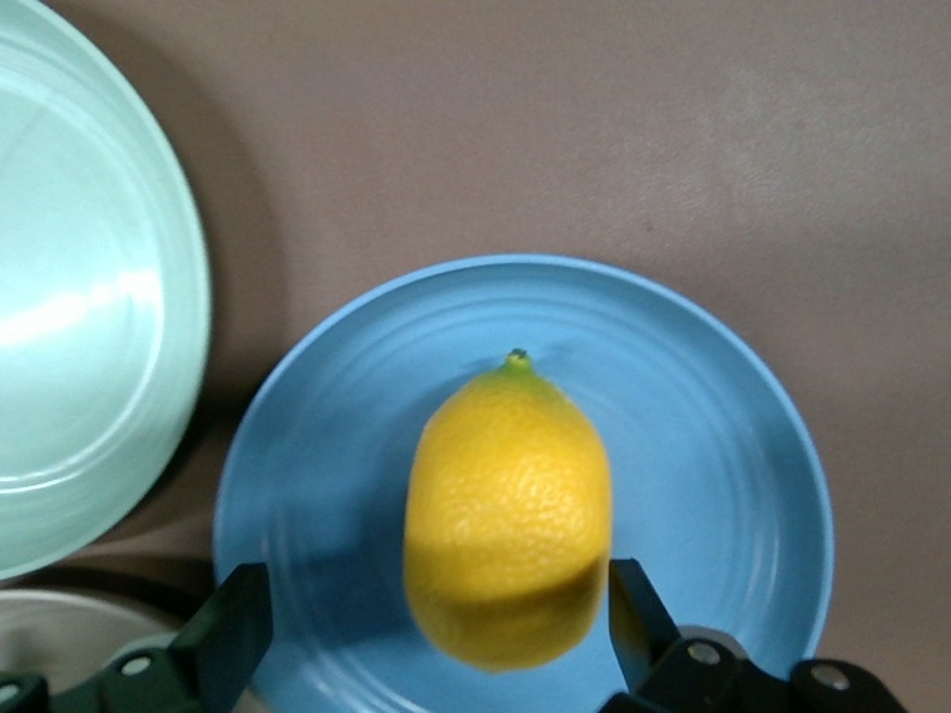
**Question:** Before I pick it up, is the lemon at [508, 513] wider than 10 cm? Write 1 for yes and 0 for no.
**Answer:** 0

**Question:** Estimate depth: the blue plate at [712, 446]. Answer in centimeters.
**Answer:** Depth: 18.6 cm.

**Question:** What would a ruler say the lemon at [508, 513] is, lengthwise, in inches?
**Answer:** around 3.4 in

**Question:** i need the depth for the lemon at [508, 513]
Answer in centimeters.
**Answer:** 14.3 cm.

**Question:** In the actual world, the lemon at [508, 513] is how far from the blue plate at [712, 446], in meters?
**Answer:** About 0.082 m apart.

